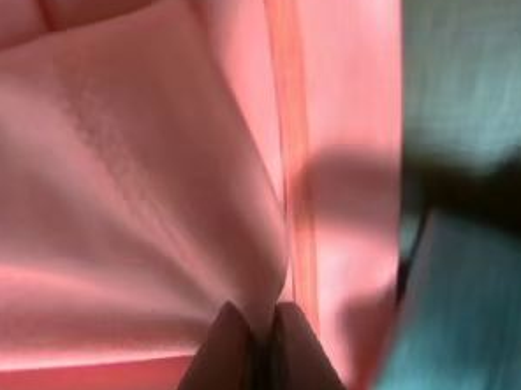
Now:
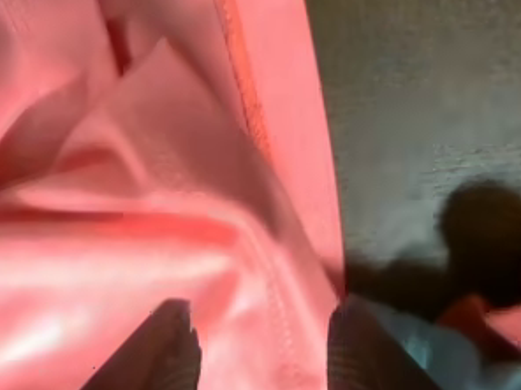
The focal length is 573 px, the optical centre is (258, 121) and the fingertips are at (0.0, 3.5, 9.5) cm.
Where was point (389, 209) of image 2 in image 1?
[514, 76]
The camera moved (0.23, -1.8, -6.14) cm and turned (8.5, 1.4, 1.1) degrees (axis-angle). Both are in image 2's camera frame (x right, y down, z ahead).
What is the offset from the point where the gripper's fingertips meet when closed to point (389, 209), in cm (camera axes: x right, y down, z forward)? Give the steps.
Match in image 1: (514, 76)
Lens distortion: small
Without the rotation = (514, 76) rotated by (-8.5, -1.4, -1.1) degrees = (497, 156)
Disparity in x = 497 − 389 = 108 px
Pixels from centre = 497 − 258 = 239 px
Depth = (focal length × move right − pixels from centre × move ahead) / disparity = (573 × 0.23 − 239 × (-6.14)) / 108 = (131.79 − (-1467.46)) / 108 = 1599.25 / 108 = 14.8 cm
Right of the camera = (x − centre x) × depth / focal length = (389 − 258) × 14.8 / 573 = 3.4 cm
Down from the camera = (y − centre y) × depth / focal length = (209 − 121) × 14.8 / 573 = 2.3 cm
Offset = (right, down, depth) − fingertips = (3.4, 2.3, 14.8) − (0.0, 3.5, 9.5) = (3.4, -1.2, 5.3) cm
Between the fingers? no
